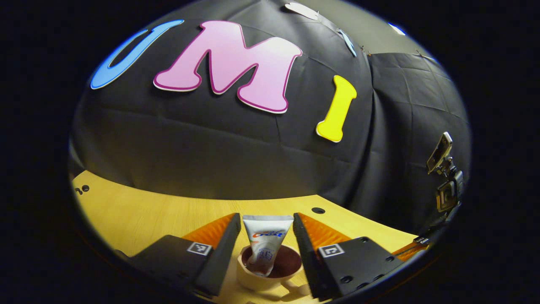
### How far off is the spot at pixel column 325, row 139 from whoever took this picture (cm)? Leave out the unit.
47.7

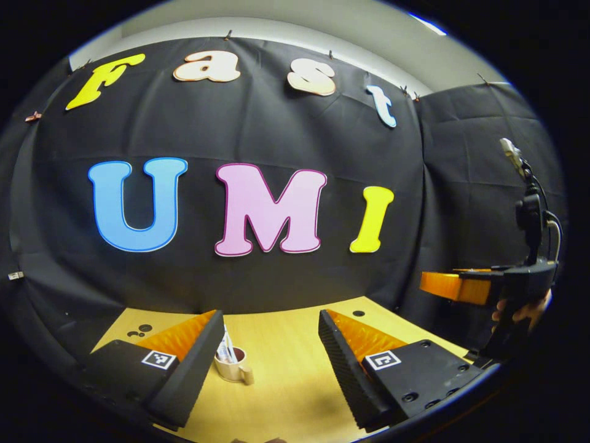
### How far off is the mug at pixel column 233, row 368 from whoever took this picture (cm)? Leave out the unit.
32.3

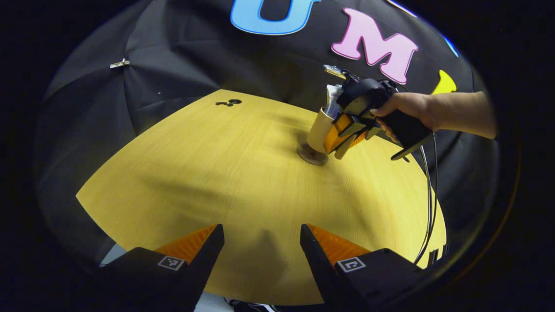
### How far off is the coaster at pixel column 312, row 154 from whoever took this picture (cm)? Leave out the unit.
39.7

